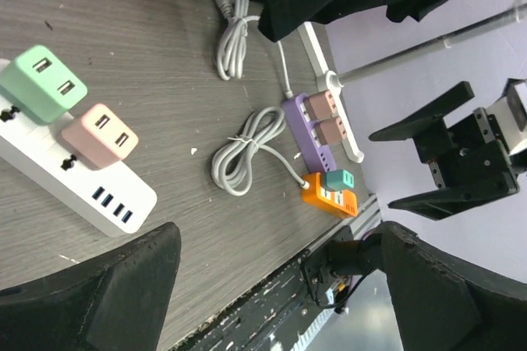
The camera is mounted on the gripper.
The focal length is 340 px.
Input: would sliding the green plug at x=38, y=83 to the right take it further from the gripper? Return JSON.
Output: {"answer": false}
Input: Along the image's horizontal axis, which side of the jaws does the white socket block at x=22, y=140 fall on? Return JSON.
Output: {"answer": "left"}
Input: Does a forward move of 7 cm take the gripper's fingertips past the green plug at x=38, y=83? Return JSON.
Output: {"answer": false}
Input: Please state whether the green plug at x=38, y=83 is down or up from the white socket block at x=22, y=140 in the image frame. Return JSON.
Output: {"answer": "up"}
